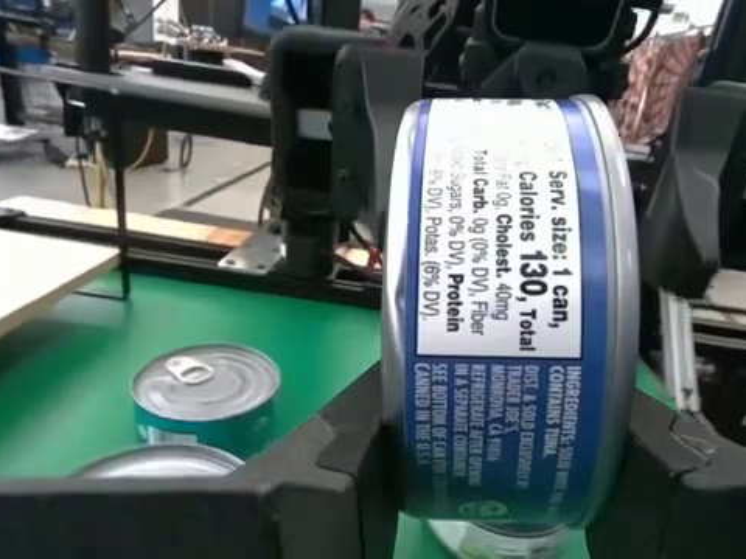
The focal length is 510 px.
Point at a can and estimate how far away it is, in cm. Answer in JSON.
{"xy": [510, 362], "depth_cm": 6.9}
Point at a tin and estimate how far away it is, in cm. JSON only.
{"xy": [157, 460], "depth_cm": 20.7}
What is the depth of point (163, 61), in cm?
96.3
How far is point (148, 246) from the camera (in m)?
0.537
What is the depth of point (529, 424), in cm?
7.1
